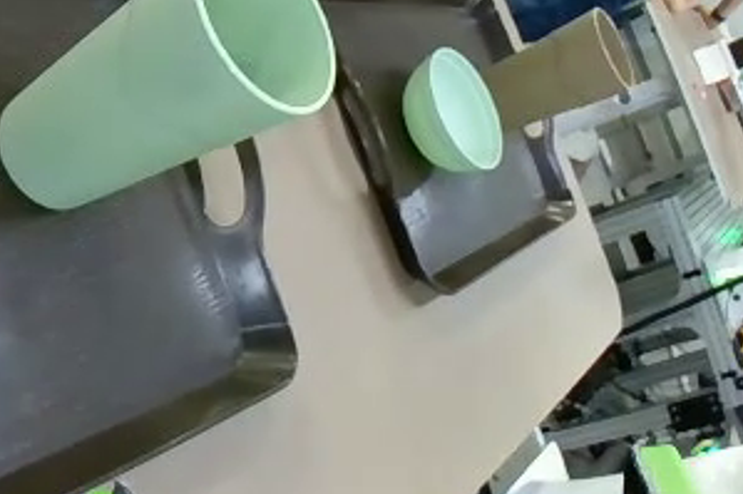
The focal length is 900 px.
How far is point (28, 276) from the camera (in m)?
0.45
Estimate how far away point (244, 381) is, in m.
0.53
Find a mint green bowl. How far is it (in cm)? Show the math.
Pixel: (451, 112)
Opposite edges: (424, 62), (478, 171)
Size in pixels = sqrt((478 - 424)**2 + (171 - 62)**2) = 122 px
Physical size ~ 11.2 cm
Distance = focal length * physical size / size in pixels = 900 * 11.2 / 122 = 82.6 cm
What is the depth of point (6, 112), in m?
0.45
